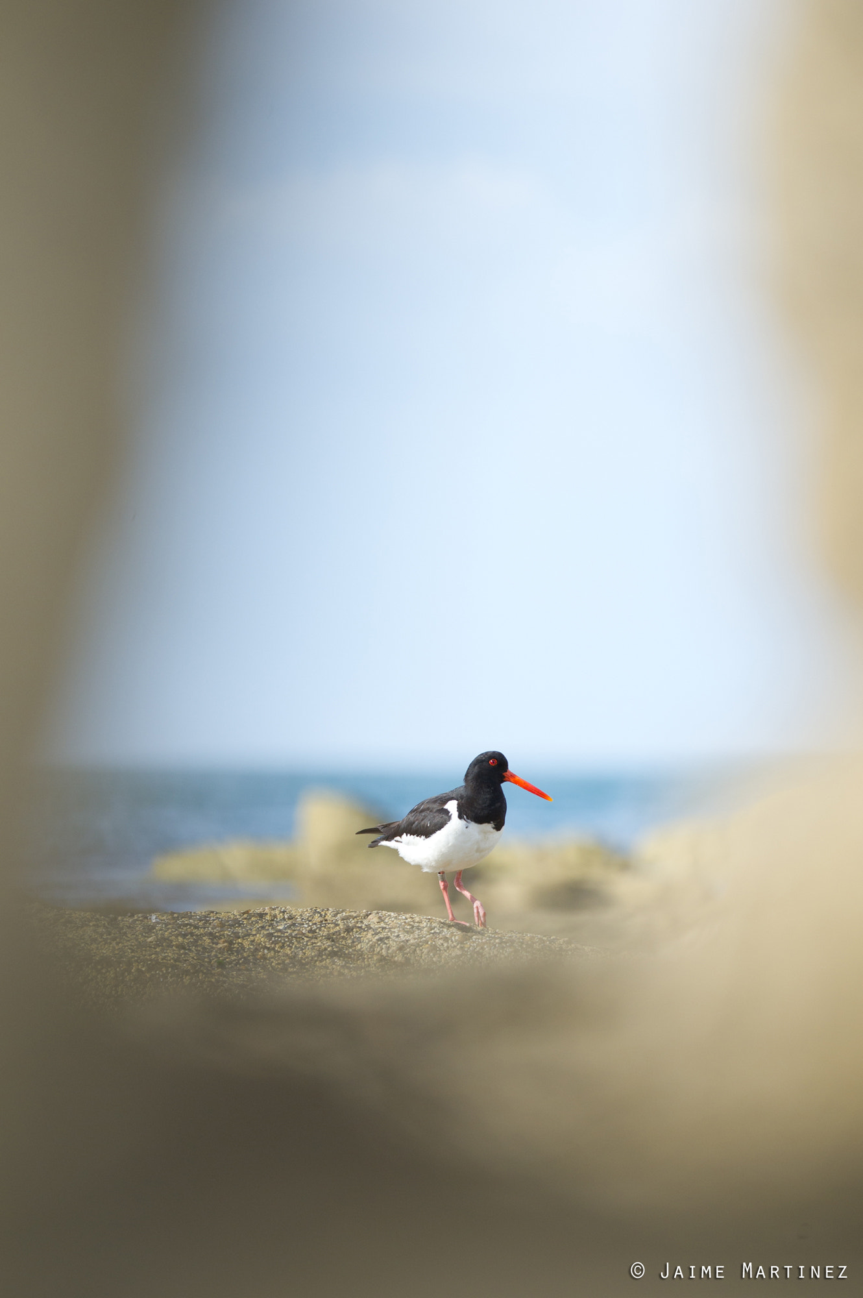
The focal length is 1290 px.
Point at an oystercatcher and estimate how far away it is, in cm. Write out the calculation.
Location: (455, 825)
Endpoints: (416, 864), (510, 771)
Span in pixels = sqrt((510 - 416)^2 + (864 - 771)^2) = 132 px
Actual span: about 24.0 cm
Depth = focal length * actual span / span in pixels = 1290 * 24.0 / 132 = 234.5 cm
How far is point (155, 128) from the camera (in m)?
2.187
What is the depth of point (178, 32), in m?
2.196
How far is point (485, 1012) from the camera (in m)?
2.187
